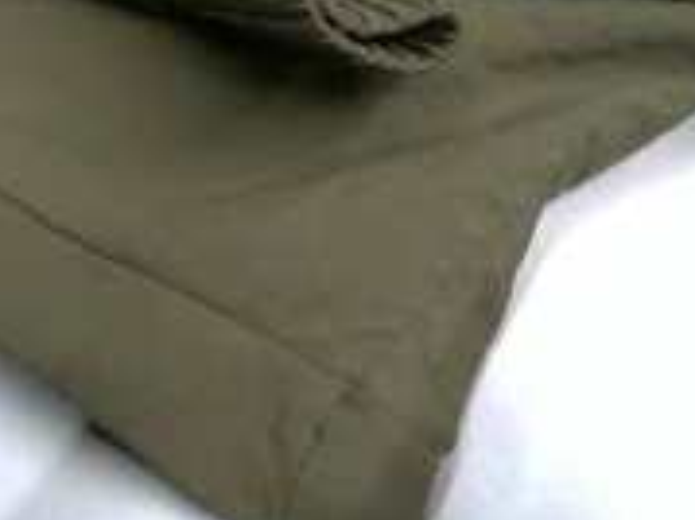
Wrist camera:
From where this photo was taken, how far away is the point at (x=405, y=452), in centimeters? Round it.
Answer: Roughly 14 centimeters.
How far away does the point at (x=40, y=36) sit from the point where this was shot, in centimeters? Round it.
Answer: Roughly 16 centimeters.
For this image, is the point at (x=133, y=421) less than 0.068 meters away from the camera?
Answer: No.
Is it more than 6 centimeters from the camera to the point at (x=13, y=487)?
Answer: Yes.
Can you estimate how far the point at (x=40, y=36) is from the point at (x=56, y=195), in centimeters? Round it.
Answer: Roughly 4 centimeters.
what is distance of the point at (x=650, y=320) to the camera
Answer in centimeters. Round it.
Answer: Roughly 17 centimeters.
